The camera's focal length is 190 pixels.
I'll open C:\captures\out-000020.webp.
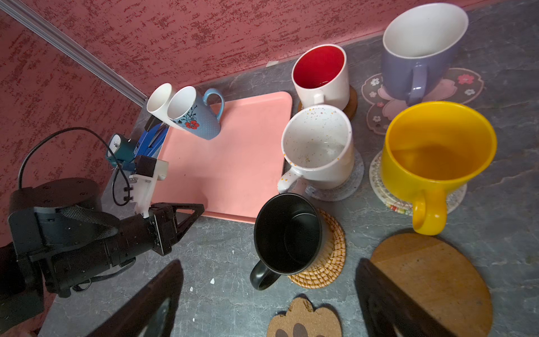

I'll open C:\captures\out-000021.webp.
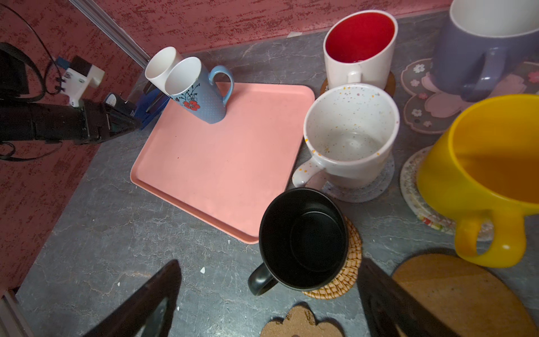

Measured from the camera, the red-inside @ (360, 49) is 0.280 m away.
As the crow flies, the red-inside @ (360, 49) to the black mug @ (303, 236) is 0.266 m.
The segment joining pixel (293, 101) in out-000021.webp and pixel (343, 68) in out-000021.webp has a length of 0.128 m.
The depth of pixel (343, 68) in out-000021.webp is 0.232 m.
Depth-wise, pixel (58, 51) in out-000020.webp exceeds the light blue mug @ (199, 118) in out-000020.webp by 0.167 m.
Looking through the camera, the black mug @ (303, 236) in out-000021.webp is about 0.252 m away.
